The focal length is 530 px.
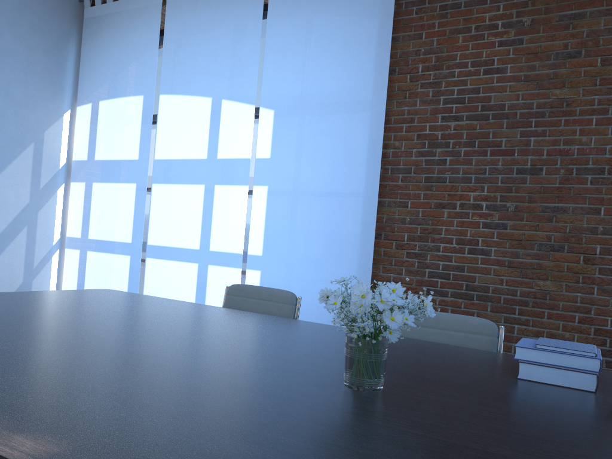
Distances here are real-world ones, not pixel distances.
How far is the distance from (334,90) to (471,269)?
1.84 m

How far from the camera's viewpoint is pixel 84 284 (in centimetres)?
585

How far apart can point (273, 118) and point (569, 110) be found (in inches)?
93.0

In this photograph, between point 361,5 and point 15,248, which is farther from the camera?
point 15,248

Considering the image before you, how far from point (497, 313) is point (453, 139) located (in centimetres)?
133

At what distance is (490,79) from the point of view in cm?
386

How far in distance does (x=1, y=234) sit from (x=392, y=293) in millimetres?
5318

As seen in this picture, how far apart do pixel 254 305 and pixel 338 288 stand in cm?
161

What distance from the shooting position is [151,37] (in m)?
5.48

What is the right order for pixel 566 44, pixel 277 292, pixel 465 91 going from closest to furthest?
pixel 277 292 < pixel 566 44 < pixel 465 91

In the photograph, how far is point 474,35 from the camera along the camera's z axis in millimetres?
3933

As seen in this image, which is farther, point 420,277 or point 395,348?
point 420,277

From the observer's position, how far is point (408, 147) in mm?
4155

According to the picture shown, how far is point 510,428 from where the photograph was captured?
1.19m

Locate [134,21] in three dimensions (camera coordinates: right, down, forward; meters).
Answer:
(-1.82, -2.42, 5.61)

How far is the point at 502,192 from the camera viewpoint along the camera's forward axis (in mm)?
3796

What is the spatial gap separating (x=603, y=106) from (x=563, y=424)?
9.72 feet

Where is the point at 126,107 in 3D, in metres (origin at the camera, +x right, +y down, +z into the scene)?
(-1.91, -1.52, 5.63)

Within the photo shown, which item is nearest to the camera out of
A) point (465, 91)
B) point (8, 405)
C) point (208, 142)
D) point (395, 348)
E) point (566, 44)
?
point (8, 405)

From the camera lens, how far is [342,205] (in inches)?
171

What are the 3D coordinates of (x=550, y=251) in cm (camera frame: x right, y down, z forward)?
(167, 1, 363)

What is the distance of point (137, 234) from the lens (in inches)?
216

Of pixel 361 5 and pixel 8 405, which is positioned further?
pixel 361 5
